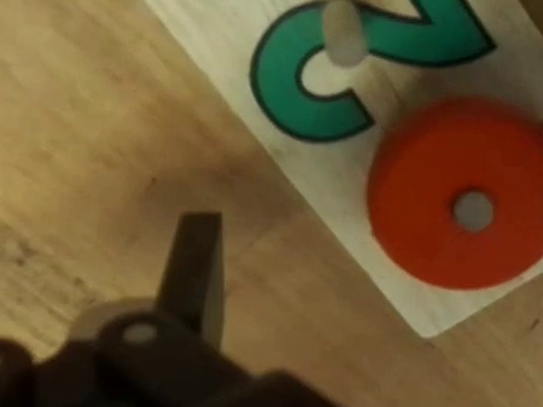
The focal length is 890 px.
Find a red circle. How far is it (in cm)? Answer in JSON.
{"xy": [466, 146], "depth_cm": 15.5}
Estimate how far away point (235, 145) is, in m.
0.178
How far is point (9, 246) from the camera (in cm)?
18.7
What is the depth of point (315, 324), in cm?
19.3
